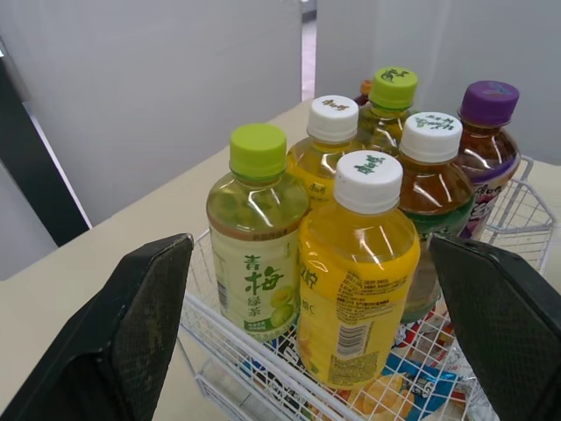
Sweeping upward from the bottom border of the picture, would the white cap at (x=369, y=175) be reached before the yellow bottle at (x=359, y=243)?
no

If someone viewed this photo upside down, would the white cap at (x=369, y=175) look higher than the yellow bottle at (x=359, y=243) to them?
no

